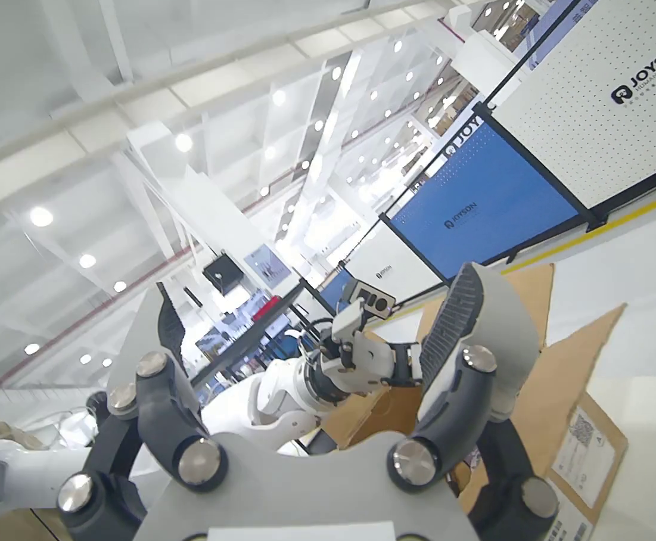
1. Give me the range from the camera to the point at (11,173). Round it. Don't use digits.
Nine feet.
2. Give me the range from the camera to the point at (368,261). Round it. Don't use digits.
Thirteen feet.
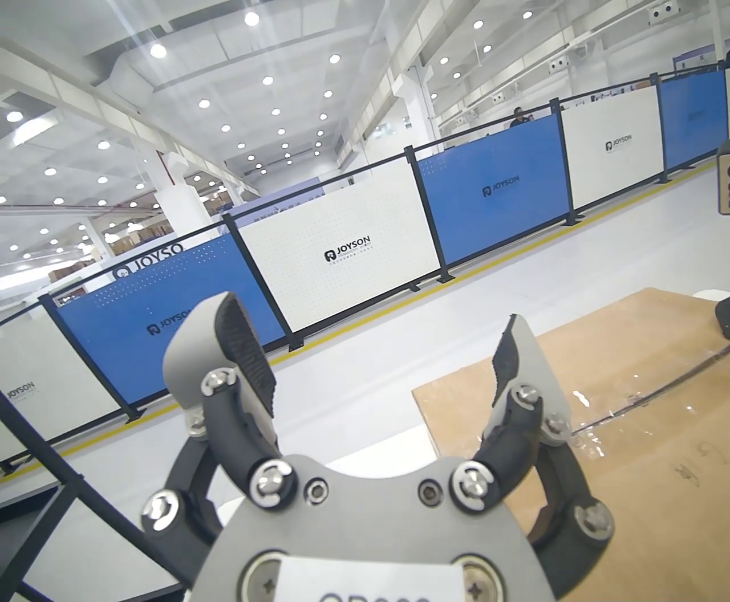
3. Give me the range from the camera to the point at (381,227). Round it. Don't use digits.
Seven feet.
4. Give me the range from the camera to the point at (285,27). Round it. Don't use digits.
Fifteen feet.
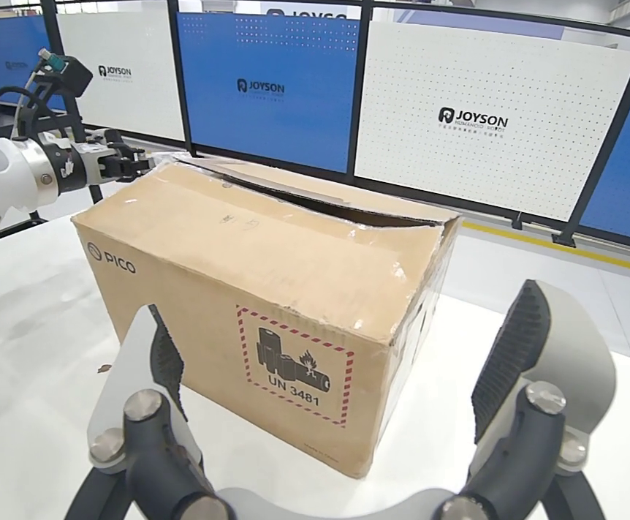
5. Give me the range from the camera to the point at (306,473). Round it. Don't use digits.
One foot.
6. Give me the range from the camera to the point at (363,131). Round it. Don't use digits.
Eight feet.
